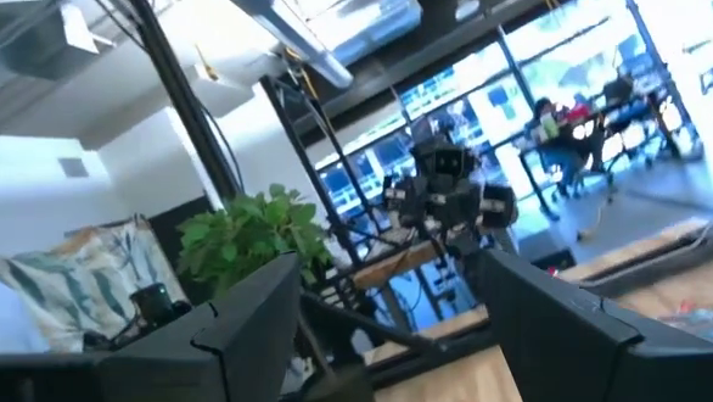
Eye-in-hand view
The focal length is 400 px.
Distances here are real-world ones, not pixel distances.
What's the straight distance from pixel 282,176 over to pixel 86,207? A rough figure will do. Tell me briefly.
Roughly 1.8 m.
depth from camera for pixel 282,176
A rough figure will do. Answer in a sentence.
I'd estimate 3.6 m.
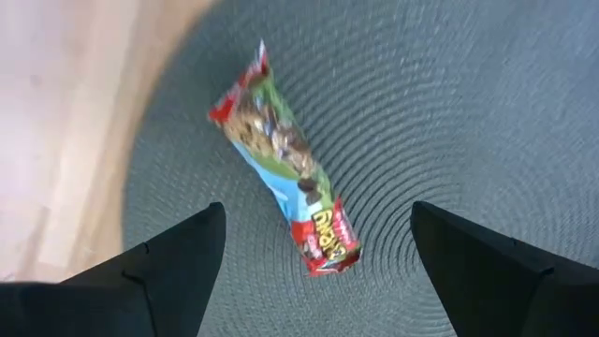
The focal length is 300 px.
What's the straight distance from pixel 531,266 over to pixel 324,168? A rough figure will do. Tell me briefly.
Roughly 0.1 m.
depth from camera for pixel 357,306
A rough figure will do. Answer in a sentence.
I'd estimate 0.2 m.
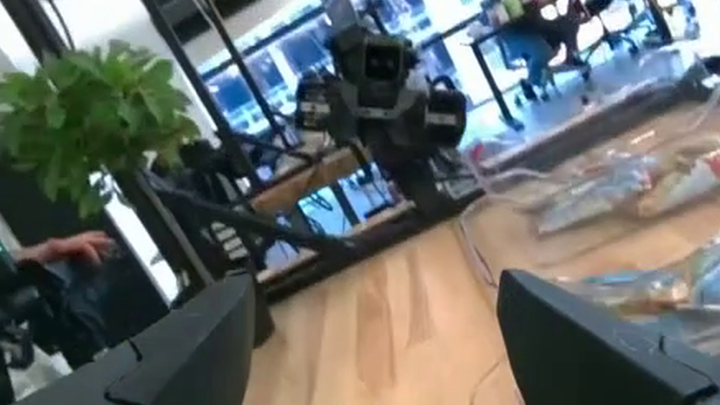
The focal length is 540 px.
What's the straight distance from pixel 317,175 over to pixel 572,247? A rough figure will do. Tell me briefly.
Roughly 1.3 m.
depth from camera for pixel 547,180
A rough figure will do. Answer in a sentence.
I'd estimate 0.7 m.
